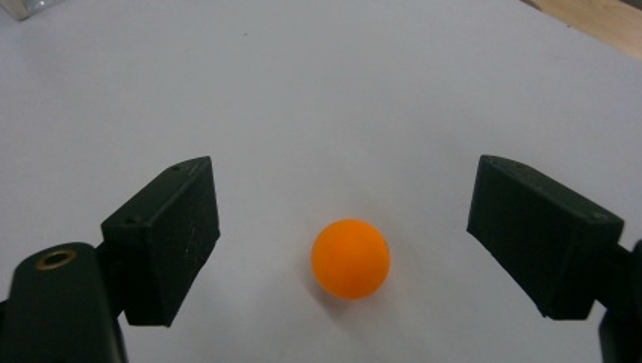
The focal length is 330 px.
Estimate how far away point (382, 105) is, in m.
0.237
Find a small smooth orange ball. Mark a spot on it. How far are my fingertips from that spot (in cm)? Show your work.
Where the fingertips would meet: at (346, 200), depth ≈ 11.2 cm
Small smooth orange ball: at (350, 253), depth ≈ 15.5 cm
Forward = object depth - fingertip depth = 15.5 - 11.2 = 4.3 cm
Right of the fingertips ≈ 0.5 cm
Down from the fingertips ≈ 2.8 cm
Distance = sqrt(forward^2 + right^2 + down^2) = sqrt(4.3^2 + 0.5^2 + 2.8^2) = 5.2 cm
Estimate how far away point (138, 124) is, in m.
0.235
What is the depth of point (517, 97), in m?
0.237
